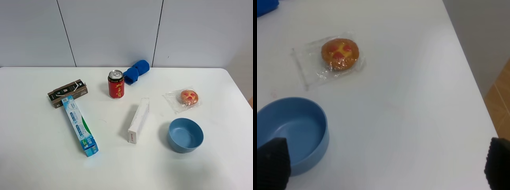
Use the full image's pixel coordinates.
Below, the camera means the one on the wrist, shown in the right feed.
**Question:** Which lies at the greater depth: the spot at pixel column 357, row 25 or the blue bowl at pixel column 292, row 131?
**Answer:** The spot at pixel column 357, row 25.

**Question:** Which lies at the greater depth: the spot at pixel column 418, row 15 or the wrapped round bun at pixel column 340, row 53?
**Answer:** The spot at pixel column 418, row 15.

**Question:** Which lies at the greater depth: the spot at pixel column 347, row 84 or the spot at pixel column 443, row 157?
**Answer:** The spot at pixel column 347, row 84.

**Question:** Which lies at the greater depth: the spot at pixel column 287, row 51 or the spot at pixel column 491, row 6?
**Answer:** The spot at pixel column 491, row 6.

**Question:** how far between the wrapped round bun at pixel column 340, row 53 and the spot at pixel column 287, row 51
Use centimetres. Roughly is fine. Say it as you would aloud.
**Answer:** Twelve centimetres.

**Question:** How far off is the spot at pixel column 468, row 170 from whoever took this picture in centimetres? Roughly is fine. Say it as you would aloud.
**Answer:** Thirty-six centimetres.

